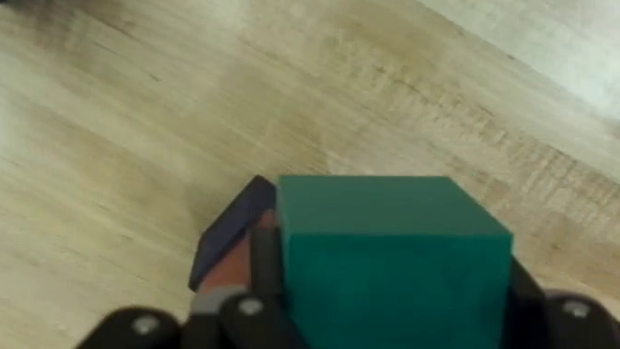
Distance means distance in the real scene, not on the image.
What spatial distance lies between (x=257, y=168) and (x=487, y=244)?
215mm

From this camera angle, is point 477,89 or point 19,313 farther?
point 19,313

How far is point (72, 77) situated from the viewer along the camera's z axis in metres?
0.323

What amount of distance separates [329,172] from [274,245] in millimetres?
193

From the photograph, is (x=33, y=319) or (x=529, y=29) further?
(x=33, y=319)

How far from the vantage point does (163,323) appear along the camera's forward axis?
113 millimetres

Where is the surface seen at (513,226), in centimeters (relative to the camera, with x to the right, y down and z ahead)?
(10.3, 2.7, 35.4)

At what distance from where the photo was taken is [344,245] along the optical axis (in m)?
0.132

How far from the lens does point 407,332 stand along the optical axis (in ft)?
0.448

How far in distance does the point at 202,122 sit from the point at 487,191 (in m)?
0.146

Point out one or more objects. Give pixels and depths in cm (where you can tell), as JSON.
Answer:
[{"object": "red cube", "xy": [225, 269]}, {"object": "green cube", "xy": [395, 345], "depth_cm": 13.7}]

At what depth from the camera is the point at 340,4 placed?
312 mm

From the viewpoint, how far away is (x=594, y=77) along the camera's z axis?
1.070 feet

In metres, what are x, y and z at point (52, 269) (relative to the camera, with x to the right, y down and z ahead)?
(-0.143, 0.053, 0.362)

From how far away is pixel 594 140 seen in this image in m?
0.337

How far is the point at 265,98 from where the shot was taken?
1.075ft

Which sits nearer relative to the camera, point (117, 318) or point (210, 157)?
point (117, 318)

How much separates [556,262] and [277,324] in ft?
0.913
